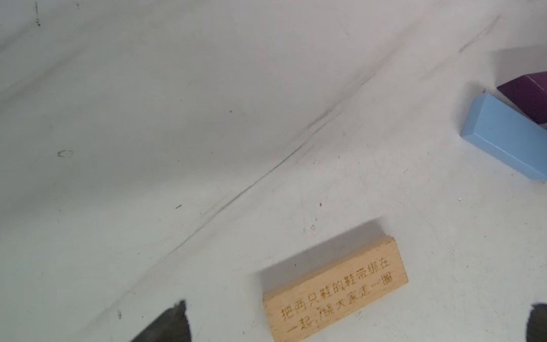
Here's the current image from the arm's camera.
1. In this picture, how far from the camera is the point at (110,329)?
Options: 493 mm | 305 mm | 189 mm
189 mm
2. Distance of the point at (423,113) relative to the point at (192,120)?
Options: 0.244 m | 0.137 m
0.137 m
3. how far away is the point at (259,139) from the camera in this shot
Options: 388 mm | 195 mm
195 mm
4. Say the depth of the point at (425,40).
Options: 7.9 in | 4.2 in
7.9 in
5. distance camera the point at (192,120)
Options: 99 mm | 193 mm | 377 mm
193 mm
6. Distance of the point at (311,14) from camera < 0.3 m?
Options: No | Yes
Yes
